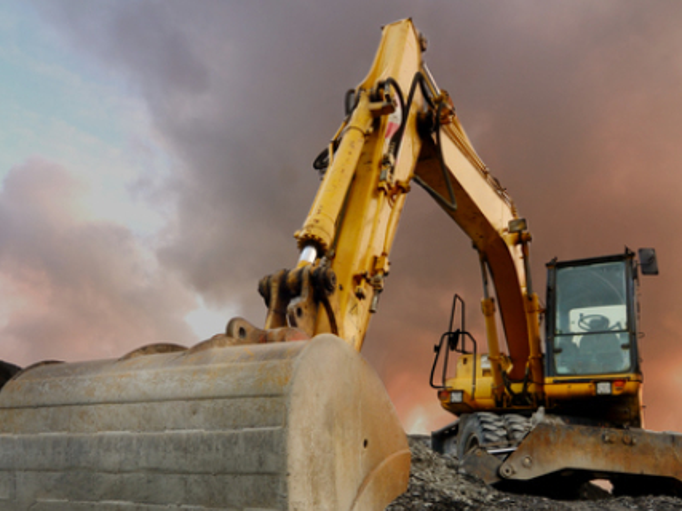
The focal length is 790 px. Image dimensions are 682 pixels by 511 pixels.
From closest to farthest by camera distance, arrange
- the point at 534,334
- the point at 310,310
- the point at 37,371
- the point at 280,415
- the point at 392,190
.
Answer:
the point at 280,415 → the point at 37,371 → the point at 310,310 → the point at 392,190 → the point at 534,334

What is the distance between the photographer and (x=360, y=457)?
2638 millimetres

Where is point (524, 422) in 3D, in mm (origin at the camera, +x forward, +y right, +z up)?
(6703, 1565, -1419)

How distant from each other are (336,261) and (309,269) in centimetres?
69

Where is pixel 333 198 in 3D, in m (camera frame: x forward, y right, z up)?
(4.30, -0.04, 0.31)

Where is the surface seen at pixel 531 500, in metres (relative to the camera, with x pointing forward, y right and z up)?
(4.68, 1.13, -1.46)

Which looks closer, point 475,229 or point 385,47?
point 385,47

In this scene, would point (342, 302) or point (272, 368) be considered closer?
point (272, 368)

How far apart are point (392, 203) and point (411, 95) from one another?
2.71 feet

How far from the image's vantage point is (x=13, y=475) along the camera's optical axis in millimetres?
2821

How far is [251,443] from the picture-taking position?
235cm

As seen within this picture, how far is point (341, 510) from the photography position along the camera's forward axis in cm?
248

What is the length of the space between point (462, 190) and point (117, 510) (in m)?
4.64

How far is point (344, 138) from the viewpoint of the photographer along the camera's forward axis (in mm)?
4661

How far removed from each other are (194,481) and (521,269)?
225 inches

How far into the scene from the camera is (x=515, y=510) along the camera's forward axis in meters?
4.23

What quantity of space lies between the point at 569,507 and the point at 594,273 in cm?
321

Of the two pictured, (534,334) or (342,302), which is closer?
(342,302)

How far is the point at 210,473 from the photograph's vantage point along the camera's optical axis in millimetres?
2387

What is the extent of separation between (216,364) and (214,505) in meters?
0.44

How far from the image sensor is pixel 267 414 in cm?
235

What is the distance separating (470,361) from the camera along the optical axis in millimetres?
8438

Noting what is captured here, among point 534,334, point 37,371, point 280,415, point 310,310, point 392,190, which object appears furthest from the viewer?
point 534,334
